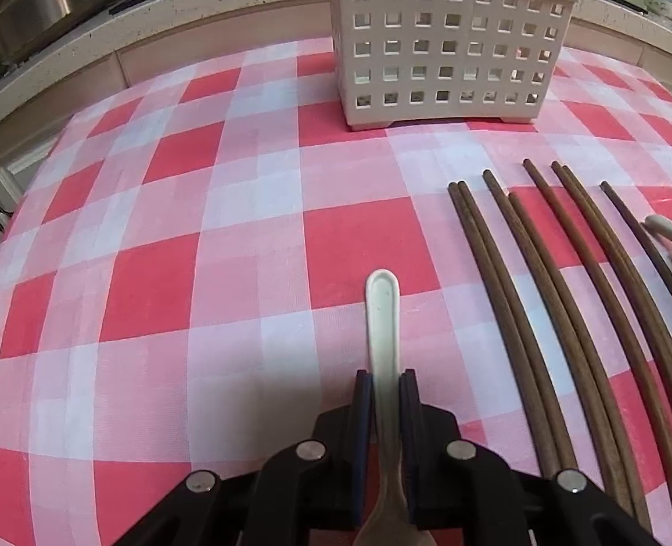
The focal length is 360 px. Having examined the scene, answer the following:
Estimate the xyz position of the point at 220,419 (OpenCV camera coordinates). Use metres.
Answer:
(-0.047, 0.056, 0.127)

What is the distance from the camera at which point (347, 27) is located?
0.160m

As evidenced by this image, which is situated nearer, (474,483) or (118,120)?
(474,483)

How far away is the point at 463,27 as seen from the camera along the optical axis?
0.160 meters

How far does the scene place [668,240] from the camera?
0.153 metres

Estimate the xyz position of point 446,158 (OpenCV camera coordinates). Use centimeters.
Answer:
(6.4, -6.9, 19.9)

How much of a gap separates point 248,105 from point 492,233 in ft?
0.688

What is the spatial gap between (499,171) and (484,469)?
0.580ft

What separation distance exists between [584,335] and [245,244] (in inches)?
6.44

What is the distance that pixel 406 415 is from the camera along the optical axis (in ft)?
0.291

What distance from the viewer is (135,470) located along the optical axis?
0.381 feet

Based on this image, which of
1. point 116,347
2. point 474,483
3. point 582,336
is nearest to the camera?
point 474,483

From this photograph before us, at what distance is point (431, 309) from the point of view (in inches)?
5.70

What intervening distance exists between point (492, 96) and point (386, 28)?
0.292 feet

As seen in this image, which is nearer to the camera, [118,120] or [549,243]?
[549,243]

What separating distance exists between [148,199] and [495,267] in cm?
20.7

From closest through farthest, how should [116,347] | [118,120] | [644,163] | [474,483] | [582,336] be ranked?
1. [474,483]
2. [582,336]
3. [116,347]
4. [644,163]
5. [118,120]

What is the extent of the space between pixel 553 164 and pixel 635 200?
0.065m

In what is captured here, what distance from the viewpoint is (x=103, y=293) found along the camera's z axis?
168 millimetres

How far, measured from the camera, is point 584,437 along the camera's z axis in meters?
0.104

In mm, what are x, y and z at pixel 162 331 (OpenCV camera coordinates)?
(-81, 26, 151)

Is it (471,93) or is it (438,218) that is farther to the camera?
(471,93)

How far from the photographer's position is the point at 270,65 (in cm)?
30.7
